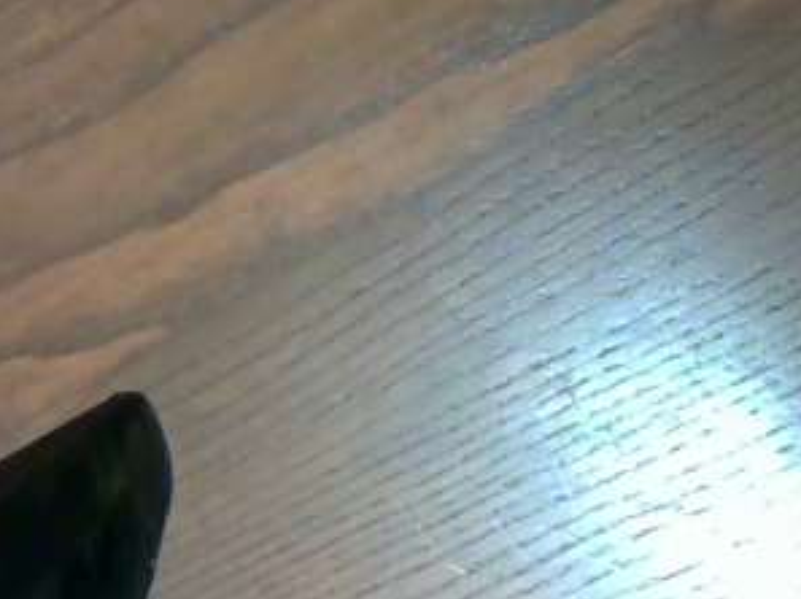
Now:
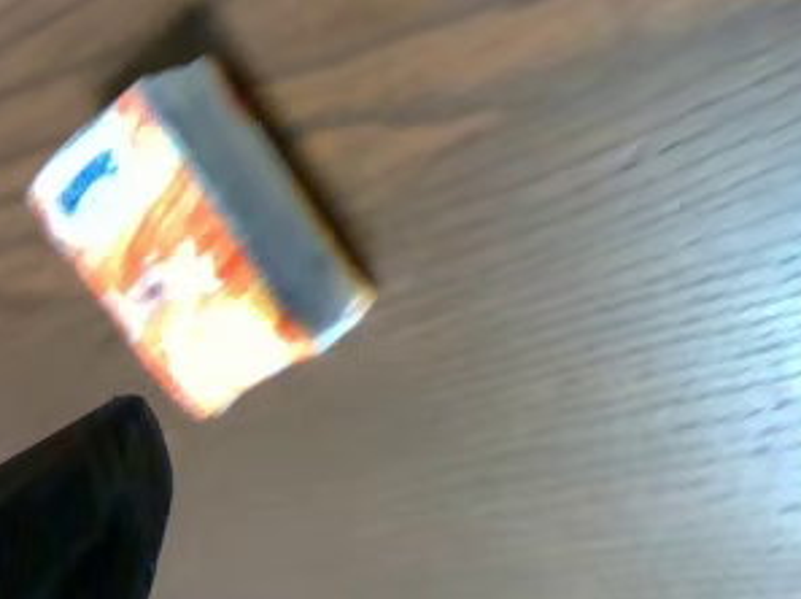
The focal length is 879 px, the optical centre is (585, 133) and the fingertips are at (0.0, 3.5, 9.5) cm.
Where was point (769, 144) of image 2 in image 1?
[417, 324]
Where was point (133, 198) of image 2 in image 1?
out of view
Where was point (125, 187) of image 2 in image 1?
out of view
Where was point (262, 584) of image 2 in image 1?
out of view
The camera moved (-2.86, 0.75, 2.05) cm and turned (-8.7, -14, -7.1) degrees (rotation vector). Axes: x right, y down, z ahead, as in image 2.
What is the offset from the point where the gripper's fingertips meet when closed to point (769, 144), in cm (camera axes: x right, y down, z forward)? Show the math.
In image 1: (417, 324)
Lens distortion: small
Without the rotation = (417, 324) rotated by (8.7, 14, 7.1) degrees = (622, 177)
Disparity in x = 622 − 769 = -147 px
Pixels from centre = 622 − 585 = 37 px
Depth = (focal length × move right − pixels from centre × move ahead) / disparity = (879 × (-2.86) − 37 × 2.05) / (-147) = (-2513.94 − 75.85) / (-147) = -2589.79 / (-147) = 17.6 cm
Right of the camera = (x − centre x) × depth / focal length = (769 − 585) × 17.6 / 879 = 3.7 cm
Down from the camera = (y − centre y) × depth / focal length = (144 − 133) × 17.6 / 879 = 0.2 cm
From the fingertips = (right, down, depth) − fingertips = (3.7, 0.2, 17.6) − (0.0, 3.5, 9.5) = (3.7, -3.3, 8.1) cm
Between the fingers? no
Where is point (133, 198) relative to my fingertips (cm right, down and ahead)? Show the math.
In image 1: out of view, so can't triangulate
Depth by eye ≈ 19.7 cm
Right of the camera = (x − centre x) × depth / focal length = (133 − 585) × 19.7 / 879 = -10.1 cm
Down from the camera = (y − centre y) × depth / focal length = (198 − 133) × 19.7 / 879 = 1.5 cm
From the fingertips = (right, down, depth) − fingertips = (-10.1, 1.5, 19.7) − (0.0, 3.5, 9.5) = (-10.1, -2.0, 10.2) cm
Between the fingers? no
